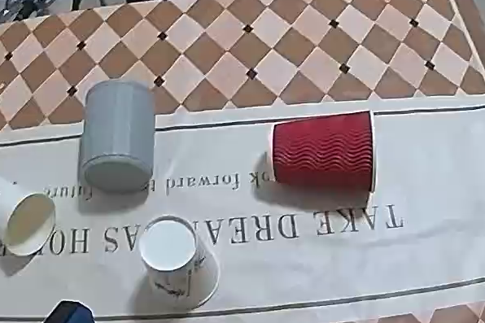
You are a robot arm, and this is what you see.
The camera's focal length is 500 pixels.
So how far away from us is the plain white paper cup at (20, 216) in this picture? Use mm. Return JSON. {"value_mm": 468}
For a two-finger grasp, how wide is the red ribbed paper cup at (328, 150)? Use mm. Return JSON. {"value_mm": 73}
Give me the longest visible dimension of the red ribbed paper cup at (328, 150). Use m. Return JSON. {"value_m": 0.104}
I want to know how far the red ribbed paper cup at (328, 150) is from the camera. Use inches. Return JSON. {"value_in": 19.6}
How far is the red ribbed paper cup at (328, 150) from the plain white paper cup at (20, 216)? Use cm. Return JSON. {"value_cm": 33.0}
